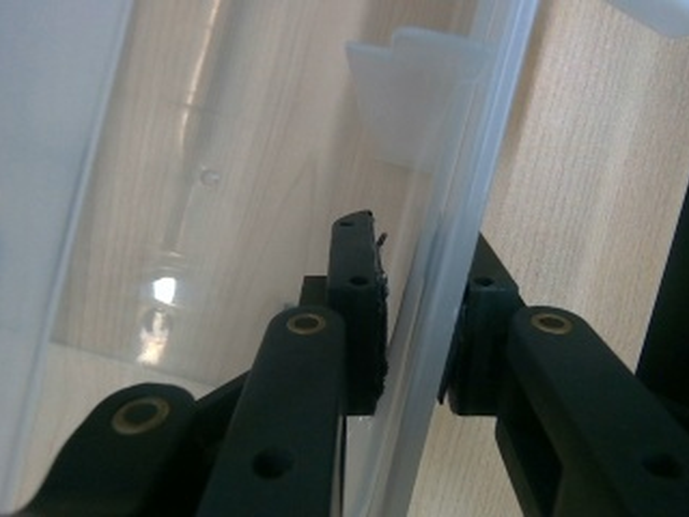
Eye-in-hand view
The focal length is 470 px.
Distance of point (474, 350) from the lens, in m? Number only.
0.078
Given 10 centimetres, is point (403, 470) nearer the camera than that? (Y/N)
Y
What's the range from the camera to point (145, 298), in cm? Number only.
17.1
